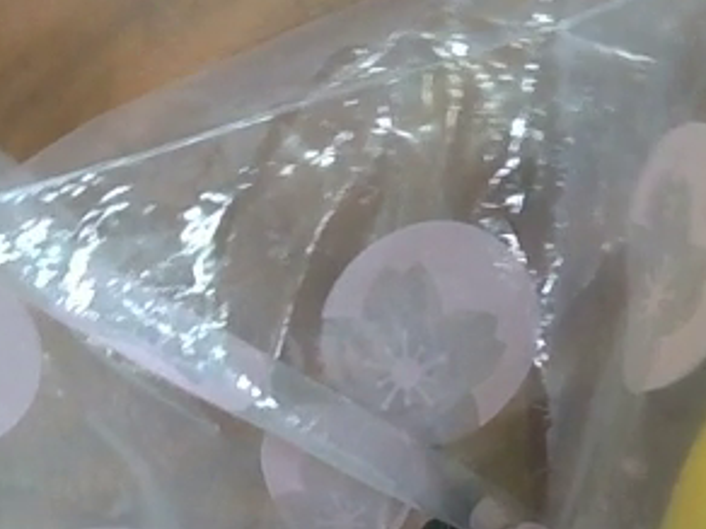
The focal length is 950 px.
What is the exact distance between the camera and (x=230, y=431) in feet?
0.447

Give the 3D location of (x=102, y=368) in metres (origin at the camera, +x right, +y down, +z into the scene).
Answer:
(-0.034, 0.015, 0.138)

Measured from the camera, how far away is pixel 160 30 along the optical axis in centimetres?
12.5

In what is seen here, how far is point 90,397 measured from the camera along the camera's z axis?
0.139 metres

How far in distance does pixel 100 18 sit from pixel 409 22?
0.132 feet

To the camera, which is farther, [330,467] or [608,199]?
[330,467]

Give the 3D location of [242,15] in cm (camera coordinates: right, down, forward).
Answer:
(-1.2, -2.9, 12.0)

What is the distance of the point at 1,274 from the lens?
0.449 feet

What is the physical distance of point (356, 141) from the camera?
117 millimetres

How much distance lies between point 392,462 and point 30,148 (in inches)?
2.55

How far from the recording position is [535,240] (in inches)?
4.47

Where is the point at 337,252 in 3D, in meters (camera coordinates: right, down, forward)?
(-0.002, -0.001, 0.122)

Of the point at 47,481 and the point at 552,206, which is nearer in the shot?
the point at 552,206

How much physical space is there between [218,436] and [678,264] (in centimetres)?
6.9

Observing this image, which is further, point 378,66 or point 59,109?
point 59,109

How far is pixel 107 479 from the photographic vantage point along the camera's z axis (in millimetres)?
142

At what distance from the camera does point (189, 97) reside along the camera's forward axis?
0.411 ft

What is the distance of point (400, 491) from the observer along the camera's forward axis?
4.87 inches

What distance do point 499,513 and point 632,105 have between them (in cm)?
5.6

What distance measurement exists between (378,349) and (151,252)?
3.2 centimetres

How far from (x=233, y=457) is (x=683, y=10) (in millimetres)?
84
